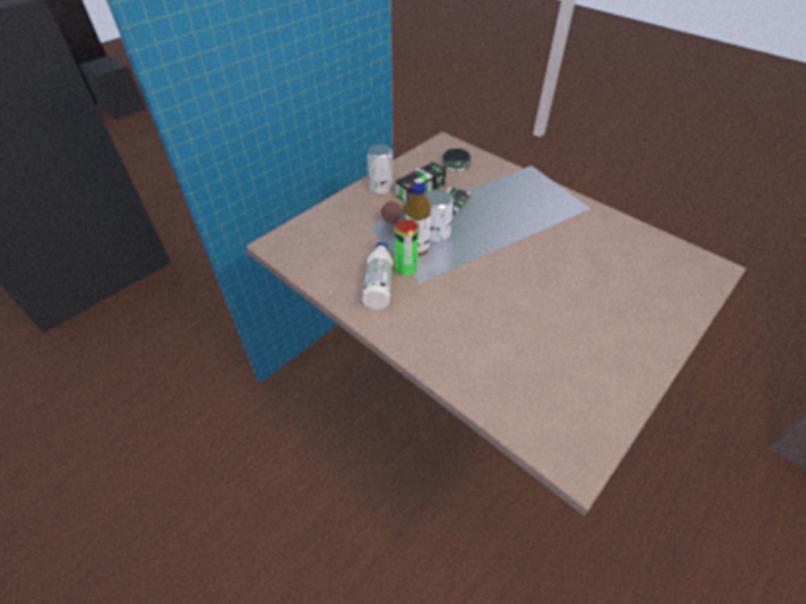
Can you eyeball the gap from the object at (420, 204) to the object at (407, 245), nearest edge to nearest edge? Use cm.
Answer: 2.4
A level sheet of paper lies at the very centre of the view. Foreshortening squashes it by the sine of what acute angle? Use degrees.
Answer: 48
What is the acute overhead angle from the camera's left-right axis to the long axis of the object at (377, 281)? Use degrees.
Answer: 88
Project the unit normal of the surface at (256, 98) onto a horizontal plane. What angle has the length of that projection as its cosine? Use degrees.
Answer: 0
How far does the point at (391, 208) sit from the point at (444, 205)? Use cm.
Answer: 15.3
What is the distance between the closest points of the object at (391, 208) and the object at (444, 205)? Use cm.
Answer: 5.9
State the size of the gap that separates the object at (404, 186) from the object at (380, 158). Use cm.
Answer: 2.7
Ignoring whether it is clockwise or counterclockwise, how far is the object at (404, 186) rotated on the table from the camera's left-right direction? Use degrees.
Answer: 42
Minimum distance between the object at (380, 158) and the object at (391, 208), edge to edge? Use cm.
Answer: 9.2
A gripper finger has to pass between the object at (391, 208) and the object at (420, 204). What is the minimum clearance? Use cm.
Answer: 7.0
